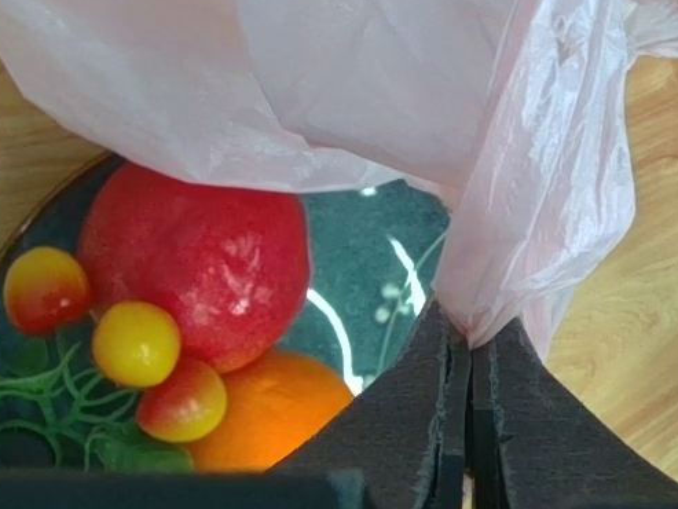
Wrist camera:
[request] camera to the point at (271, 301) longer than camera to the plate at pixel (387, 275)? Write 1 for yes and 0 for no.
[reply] 0
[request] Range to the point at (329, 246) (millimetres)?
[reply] about 374mm
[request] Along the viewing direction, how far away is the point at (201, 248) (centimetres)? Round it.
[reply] about 28cm
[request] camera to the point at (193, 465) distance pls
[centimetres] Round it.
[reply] about 30cm
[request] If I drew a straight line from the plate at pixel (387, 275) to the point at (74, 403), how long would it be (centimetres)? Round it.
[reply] about 14cm
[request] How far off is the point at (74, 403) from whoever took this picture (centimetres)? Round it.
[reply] about 29cm
